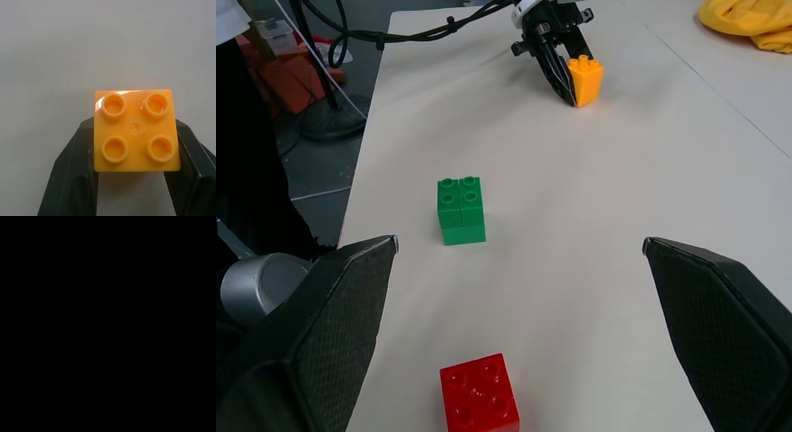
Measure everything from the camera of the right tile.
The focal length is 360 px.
Prompt: Tell me if the green cube near x=465, y=209 would slide into a 0.01 m opening without touching the sides.
Response: no

Prompt: What is the depth value of the green cube near x=465, y=209? Reply in plain English.
Response: 0.229 m.

Prompt: real length of the green cube near x=465, y=209? Reply in plain English.
Response: It's 0.045 m long.

